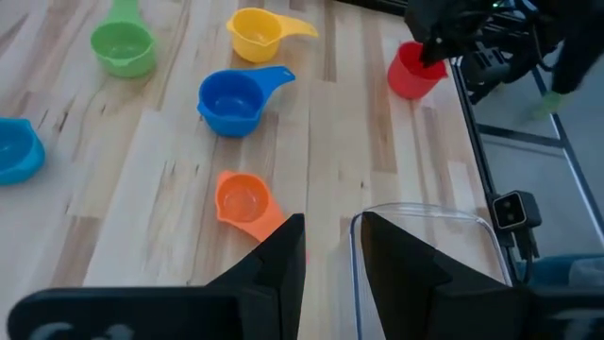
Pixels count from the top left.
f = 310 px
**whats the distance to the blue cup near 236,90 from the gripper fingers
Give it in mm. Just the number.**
345

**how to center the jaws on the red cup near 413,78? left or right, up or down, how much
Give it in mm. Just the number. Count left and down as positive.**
[-156, -32]

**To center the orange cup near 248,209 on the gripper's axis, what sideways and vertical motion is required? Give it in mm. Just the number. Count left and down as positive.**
[75, 103]

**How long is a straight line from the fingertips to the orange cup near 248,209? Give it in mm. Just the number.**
254

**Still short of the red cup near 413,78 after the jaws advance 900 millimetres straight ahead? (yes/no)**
no

